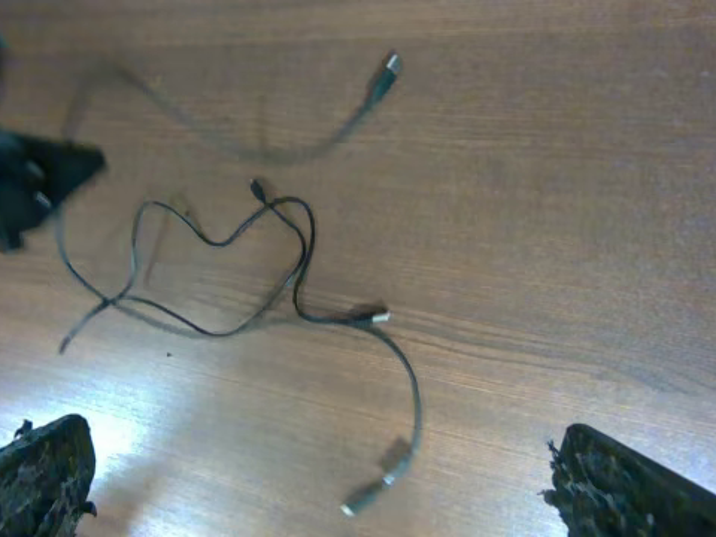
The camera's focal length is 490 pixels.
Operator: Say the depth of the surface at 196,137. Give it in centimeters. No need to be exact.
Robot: 49 centimeters
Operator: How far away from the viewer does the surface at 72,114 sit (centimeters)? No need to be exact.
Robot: 54 centimeters
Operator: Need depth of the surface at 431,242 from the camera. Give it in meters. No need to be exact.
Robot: 0.43 meters
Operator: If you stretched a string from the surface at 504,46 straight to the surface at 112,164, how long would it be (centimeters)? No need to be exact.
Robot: 42 centimeters
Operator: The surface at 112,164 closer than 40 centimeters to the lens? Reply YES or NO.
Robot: NO
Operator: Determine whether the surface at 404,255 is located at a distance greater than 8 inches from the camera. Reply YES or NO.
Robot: YES
